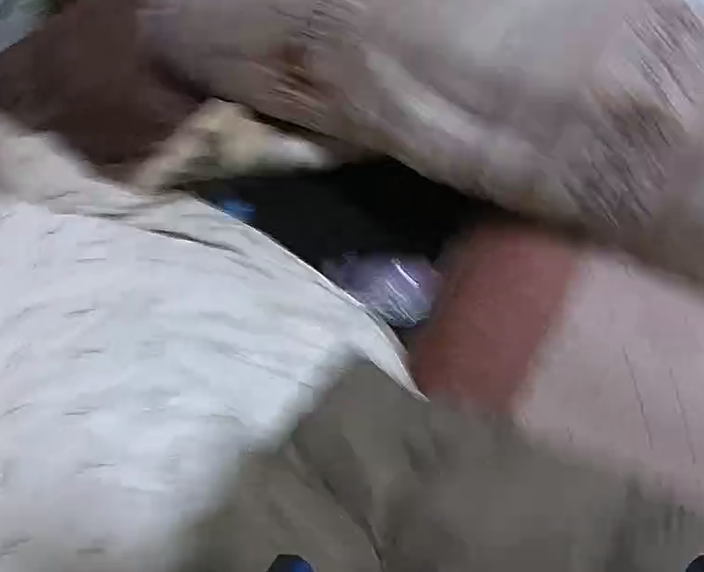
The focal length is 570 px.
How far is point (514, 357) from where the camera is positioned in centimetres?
45.5

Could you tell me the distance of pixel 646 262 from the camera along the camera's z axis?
1.445ft

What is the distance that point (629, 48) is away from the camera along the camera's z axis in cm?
42.1

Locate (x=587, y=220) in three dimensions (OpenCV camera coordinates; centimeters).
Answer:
(18.8, -5.9, 43.8)

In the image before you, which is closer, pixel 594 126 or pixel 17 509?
pixel 17 509

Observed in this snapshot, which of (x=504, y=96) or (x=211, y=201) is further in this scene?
(x=211, y=201)

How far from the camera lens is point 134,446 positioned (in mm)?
326

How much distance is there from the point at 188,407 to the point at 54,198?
0.266 m

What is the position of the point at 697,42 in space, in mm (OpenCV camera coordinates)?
(298, -250, 433)

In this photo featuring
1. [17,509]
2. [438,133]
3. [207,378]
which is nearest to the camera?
[17,509]

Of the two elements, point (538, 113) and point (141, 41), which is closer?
point (538, 113)

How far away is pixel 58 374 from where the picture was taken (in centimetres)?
35.7

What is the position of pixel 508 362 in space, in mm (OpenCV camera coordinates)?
(130, 63, 457)

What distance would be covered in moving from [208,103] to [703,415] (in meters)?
0.524

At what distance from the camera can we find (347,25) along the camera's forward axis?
0.453 meters

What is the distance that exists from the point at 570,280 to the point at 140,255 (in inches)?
14.44

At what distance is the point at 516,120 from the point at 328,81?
0.165m

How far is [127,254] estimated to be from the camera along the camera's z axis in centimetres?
47.2

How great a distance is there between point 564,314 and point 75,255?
0.420 metres

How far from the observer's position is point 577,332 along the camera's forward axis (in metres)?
0.438

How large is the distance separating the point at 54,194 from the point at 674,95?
538mm

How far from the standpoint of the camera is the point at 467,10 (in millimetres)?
445

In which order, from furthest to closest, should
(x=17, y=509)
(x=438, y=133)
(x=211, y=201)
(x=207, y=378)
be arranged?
(x=211, y=201) > (x=438, y=133) > (x=207, y=378) > (x=17, y=509)
